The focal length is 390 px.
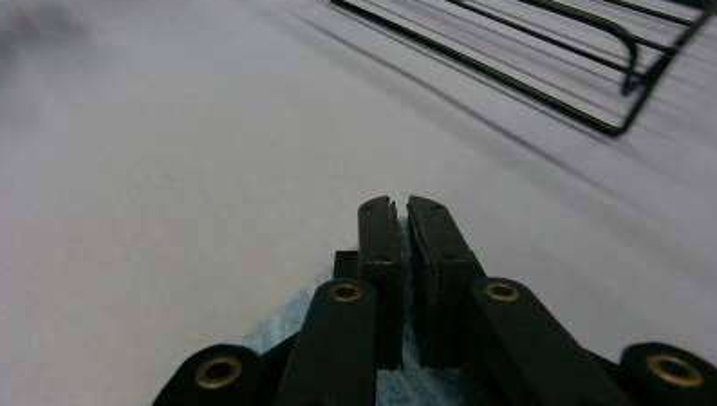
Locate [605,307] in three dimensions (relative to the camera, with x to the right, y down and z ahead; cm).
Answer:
(8.3, 3.5, 12.9)

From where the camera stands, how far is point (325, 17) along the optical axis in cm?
25.2

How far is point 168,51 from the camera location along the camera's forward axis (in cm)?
26.0

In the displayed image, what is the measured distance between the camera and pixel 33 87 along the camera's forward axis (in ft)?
0.860

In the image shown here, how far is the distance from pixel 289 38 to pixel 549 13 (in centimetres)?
15.3

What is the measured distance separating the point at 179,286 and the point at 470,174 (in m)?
0.130

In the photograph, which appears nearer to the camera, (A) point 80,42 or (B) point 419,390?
(B) point 419,390

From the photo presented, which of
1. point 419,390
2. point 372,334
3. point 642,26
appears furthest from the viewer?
point 642,26

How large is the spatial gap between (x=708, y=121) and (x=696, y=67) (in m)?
0.035

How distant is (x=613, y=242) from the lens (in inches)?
5.56

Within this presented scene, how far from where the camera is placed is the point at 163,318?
15.4cm

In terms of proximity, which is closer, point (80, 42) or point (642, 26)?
point (642, 26)

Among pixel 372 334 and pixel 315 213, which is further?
pixel 315 213

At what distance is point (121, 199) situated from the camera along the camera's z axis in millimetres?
193

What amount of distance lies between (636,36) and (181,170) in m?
0.239

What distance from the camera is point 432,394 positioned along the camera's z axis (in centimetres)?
9.3

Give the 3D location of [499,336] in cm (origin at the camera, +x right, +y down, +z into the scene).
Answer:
(2.1, 2.0, 5.8)

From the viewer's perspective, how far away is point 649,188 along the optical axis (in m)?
0.150

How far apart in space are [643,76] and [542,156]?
65 mm

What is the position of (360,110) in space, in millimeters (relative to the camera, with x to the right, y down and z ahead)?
(1, -47, 200)

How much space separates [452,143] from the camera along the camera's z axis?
178 millimetres

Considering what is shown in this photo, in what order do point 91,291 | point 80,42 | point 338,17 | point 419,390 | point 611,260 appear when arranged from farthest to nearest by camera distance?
1. point 80,42
2. point 338,17
3. point 91,291
4. point 611,260
5. point 419,390

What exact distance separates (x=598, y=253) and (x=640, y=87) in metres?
0.093
